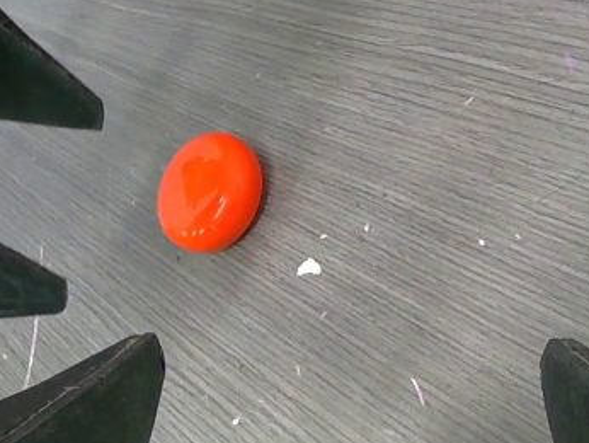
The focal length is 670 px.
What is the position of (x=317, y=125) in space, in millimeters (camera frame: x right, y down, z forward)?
(9, -37, 266)

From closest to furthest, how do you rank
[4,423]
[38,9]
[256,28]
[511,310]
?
[4,423] → [511,310] → [256,28] → [38,9]

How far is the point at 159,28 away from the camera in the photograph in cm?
35.8

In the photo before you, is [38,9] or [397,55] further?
[38,9]

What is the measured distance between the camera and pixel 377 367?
8.47 inches

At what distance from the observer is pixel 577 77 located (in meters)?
0.202

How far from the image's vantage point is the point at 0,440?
0.090 m

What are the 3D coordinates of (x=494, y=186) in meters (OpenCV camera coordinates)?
(0.064, -0.011, 0.209)

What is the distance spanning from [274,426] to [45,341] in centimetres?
15.5

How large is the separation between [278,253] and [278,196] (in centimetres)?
2.4

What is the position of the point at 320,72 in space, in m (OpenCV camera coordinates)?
(0.011, -0.059, 0.273)

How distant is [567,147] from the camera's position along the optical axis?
19.7cm

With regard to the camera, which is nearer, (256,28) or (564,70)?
(564,70)

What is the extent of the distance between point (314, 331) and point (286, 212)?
0.050m

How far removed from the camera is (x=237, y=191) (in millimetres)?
260

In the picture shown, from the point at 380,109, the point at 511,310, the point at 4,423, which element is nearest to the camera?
the point at 4,423

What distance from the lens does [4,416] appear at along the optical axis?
100 mm

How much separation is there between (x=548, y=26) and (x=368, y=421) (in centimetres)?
14.1

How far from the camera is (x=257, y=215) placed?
0.271 meters

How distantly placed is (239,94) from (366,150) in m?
0.080

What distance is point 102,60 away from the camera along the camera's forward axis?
38.3cm

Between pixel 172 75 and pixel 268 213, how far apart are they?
108 millimetres

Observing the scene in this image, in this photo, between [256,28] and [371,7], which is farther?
[256,28]
